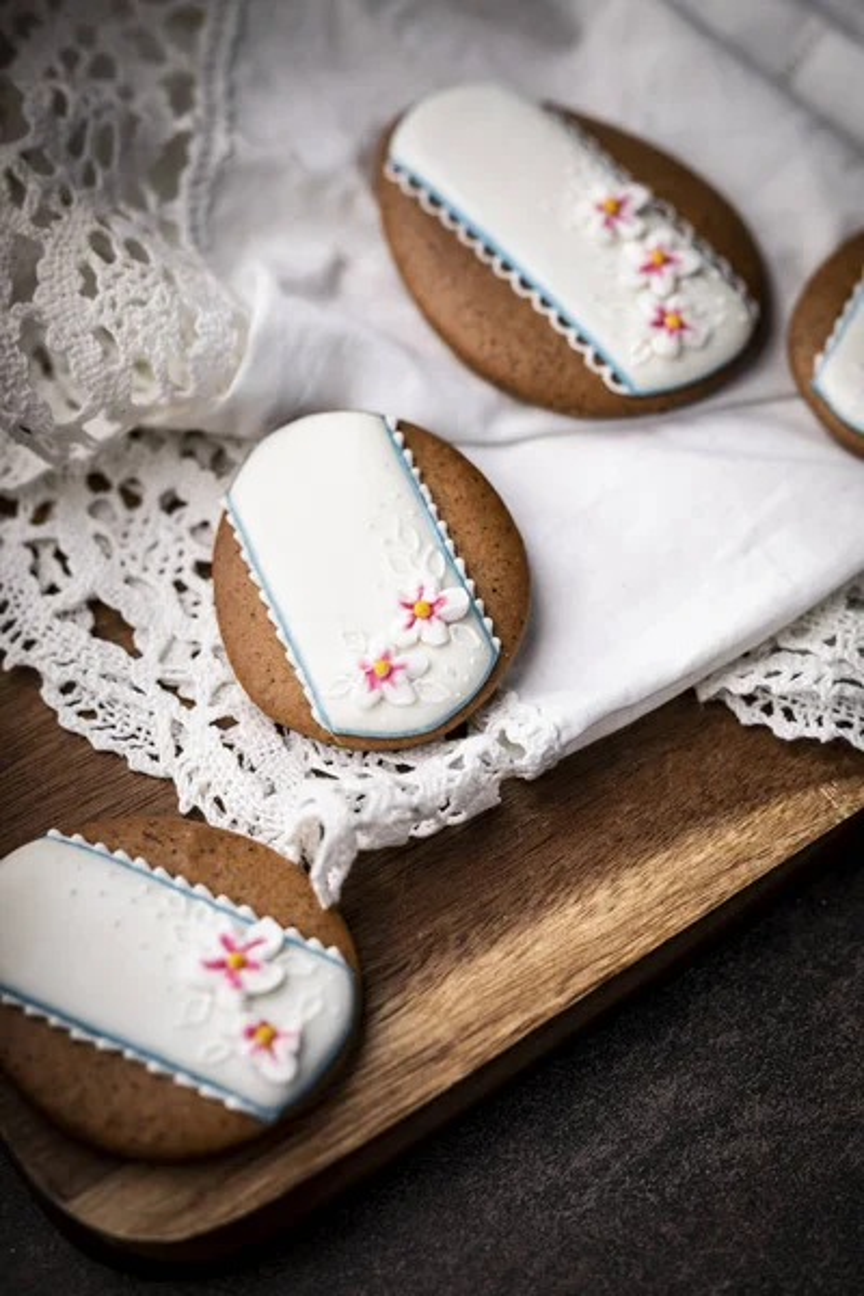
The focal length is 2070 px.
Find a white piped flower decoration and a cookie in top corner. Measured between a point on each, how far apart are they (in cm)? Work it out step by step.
White piped flower decoration: at (240, 960), depth ≈ 33.0 cm
Cookie in top corner: at (569, 253), depth ≈ 38.6 cm
Gap in the image plane ≈ 13.5 cm
Depth gap = 38.6 - 33.0 = 5.6 cm
Distance = √(gap in the image plane² + depth gap²) = √(13.5² + 5.6²) = 14.6 cm
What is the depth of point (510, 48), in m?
0.42
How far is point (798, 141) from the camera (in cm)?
40.6
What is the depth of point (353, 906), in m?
0.35
